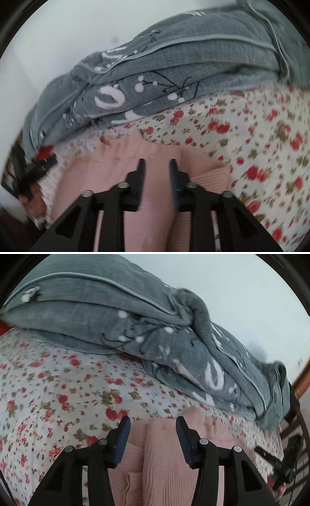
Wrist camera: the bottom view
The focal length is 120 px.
Question: I want to know how far the flowered bedsheet @ (58,380) is from the camera.
A) 9 centimeters
B) 61 centimeters
C) 33 centimeters
D) 17 centimeters
Answer: D)

Question: The spot at (195,423) further away than the grey quilt @ (108,312)?
A) No
B) Yes
Answer: B)

Question: From the spot at (66,385), how far is the grey quilt @ (108,312)?
A) 32 centimeters
B) 16 centimeters
C) 127 centimeters
D) 64 centimeters
Answer: B)

Question: Are the camera and the bunched grey blanket @ (124,318) separated by more than 10 centimeters?
A) No
B) Yes
Answer: B)

Question: Does the camera see the spot at (128,458) at a greater distance than the spot at (68,336)?
A) No
B) Yes
Answer: A)

